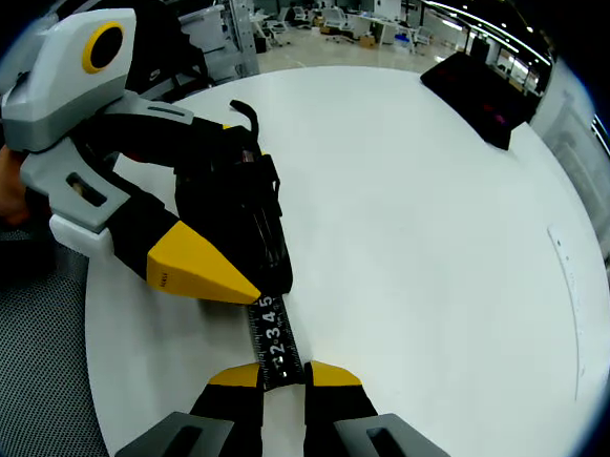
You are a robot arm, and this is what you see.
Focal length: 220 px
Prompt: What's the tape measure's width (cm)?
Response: Around 2.1 centimetres across.

